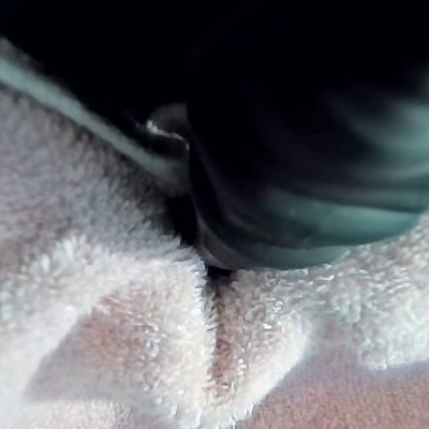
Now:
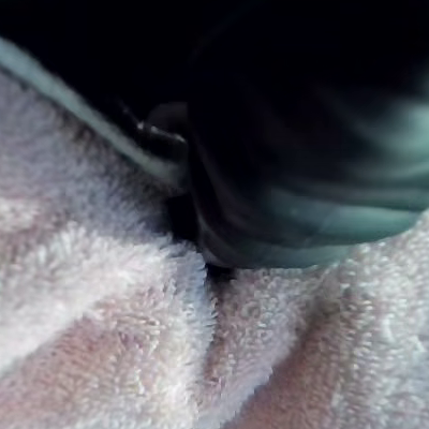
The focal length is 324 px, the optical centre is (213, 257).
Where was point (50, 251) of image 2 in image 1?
[53, 260]
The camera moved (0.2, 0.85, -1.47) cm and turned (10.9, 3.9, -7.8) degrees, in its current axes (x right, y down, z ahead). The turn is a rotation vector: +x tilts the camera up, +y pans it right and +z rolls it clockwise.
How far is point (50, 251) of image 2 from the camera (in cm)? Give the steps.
Match in image 1: (53, 260)
Lens distortion: small
Corrected for the turn = (53, 260) rotated by (-10.9, -3.9, 7.8) degrees = (19, 299)
Parallax in y = 299 - 251 = 48 px
Pixels from centre = 299 - 257 = 42 px
Depth = (focal length · move down - pixels from centre · move ahead) / parallax = (324 · 0.85 - 42 · (-1.47)) / 48 = (275.4 - (-61.74)) / 48 = 337.14 / 48 = 7.0 cm
